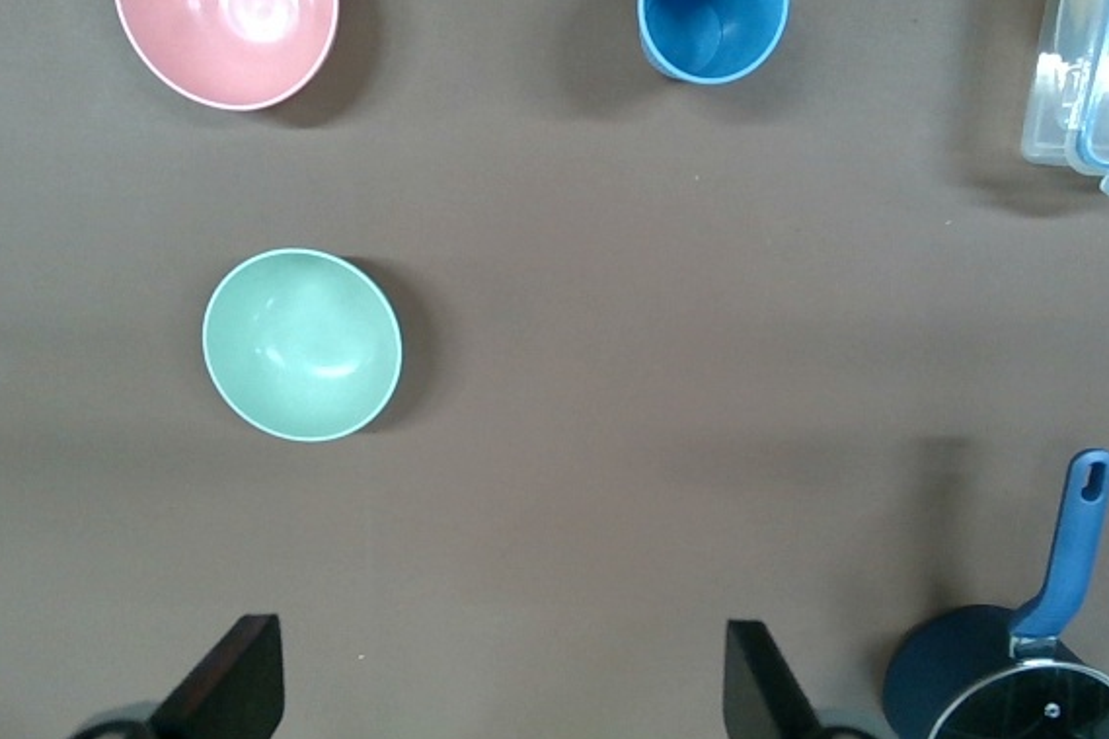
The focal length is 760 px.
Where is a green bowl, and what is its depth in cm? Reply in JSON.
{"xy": [303, 334], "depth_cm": 49.7}
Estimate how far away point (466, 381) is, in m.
0.507
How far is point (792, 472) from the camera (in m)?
0.527
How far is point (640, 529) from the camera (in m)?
0.538
